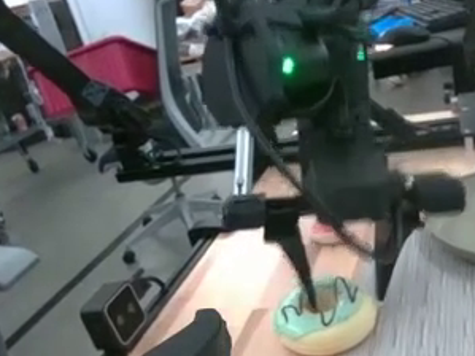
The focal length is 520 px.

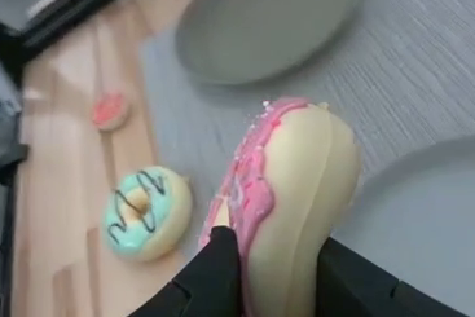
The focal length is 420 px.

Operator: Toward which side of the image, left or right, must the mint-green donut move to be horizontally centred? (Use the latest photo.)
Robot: Right
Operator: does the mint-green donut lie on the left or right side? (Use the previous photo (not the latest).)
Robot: Right
